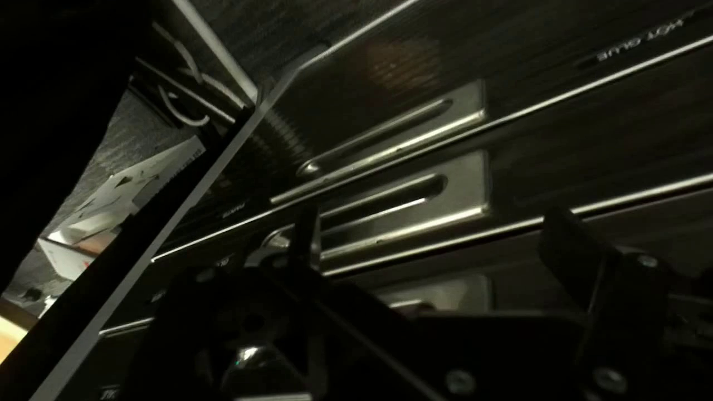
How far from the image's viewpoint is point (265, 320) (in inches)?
4.15

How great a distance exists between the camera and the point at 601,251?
0.389 feet

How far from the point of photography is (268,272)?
0.355ft

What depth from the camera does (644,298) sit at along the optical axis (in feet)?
0.293

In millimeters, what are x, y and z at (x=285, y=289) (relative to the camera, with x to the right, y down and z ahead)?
(-18, 21, 101)

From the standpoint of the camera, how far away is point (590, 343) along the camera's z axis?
3.02 inches

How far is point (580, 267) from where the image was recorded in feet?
0.426

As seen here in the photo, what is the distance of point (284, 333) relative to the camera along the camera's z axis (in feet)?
0.349

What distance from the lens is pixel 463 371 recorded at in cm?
7.0

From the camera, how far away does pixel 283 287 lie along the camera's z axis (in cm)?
10.2
